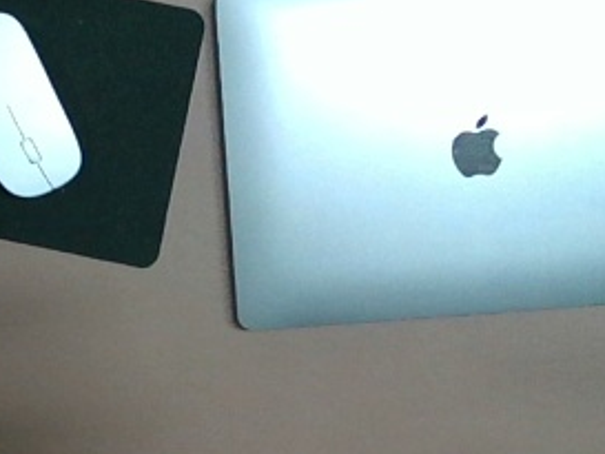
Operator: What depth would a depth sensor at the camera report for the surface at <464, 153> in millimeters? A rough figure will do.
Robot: 551
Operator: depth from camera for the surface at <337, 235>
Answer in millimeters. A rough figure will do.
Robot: 547
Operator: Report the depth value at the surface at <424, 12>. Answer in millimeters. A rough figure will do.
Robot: 539
